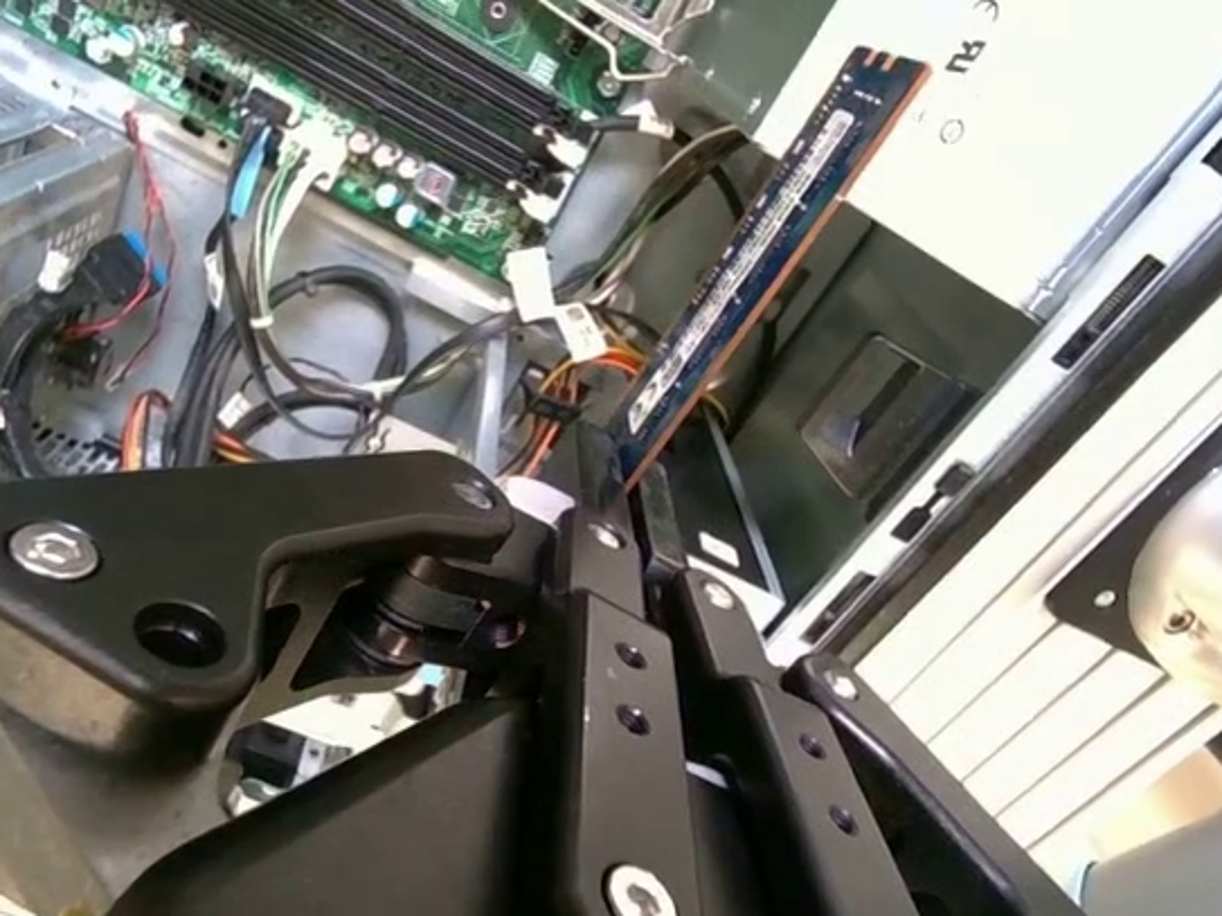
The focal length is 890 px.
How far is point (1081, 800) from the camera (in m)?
0.521
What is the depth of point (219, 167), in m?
0.325
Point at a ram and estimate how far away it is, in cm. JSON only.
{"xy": [768, 250], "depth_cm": 13.6}
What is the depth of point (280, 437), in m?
0.368
